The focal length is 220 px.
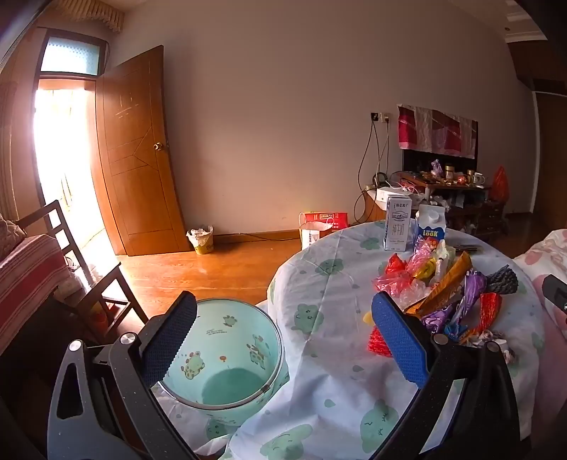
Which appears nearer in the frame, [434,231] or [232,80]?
[434,231]

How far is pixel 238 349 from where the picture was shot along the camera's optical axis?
0.44m

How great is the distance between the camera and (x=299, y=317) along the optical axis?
0.32 meters

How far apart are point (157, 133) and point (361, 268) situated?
1761 mm

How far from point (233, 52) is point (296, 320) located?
6.212 ft

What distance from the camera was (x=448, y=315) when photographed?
0.738 feet

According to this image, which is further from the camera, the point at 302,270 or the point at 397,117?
the point at 397,117

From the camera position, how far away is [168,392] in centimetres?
20.6

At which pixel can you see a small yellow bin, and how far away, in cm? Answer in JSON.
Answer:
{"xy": [202, 239], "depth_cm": 174.2}

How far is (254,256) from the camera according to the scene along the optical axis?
170.9 centimetres

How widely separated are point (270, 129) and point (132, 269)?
1715 mm

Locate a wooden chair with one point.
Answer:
(71, 245)

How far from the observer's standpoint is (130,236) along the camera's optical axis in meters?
1.78

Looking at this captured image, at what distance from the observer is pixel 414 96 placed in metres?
1.36

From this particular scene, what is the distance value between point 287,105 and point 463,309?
1.68 meters

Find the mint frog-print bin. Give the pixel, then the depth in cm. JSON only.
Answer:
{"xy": [227, 357], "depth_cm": 44.8}

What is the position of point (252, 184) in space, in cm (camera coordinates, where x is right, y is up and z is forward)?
(-25.2, 39.6, 174.2)

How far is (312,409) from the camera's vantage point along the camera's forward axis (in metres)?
0.19

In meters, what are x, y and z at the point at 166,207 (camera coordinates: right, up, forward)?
(-1.004, 0.216, 1.674)

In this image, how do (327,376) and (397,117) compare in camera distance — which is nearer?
(327,376)
